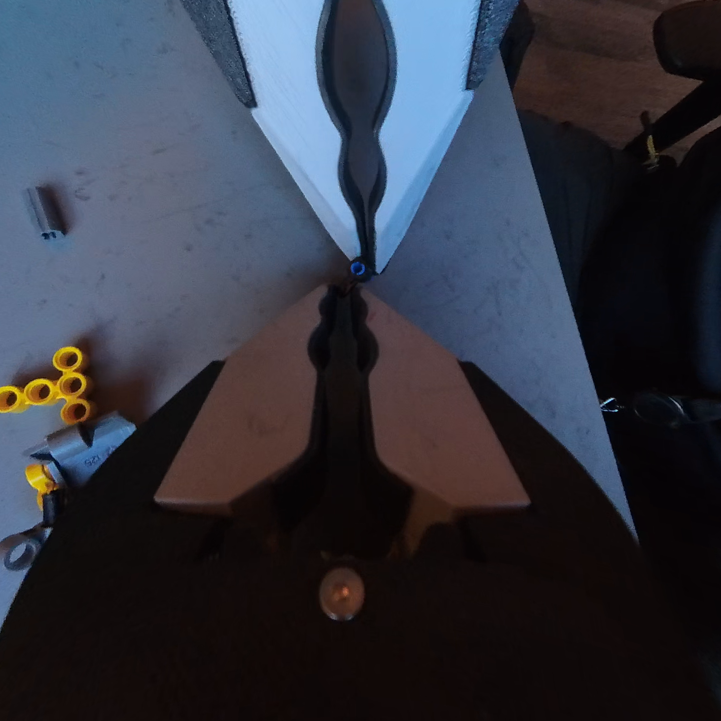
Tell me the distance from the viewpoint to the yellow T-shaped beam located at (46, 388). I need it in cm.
11.6 cm
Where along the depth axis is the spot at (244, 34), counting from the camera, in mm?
85 mm
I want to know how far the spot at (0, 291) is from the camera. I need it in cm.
11.4 cm
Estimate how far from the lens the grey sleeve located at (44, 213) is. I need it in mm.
115 mm
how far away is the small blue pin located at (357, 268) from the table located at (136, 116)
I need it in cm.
10.3 cm
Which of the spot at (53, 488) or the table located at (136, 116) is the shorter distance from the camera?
The spot at (53, 488)
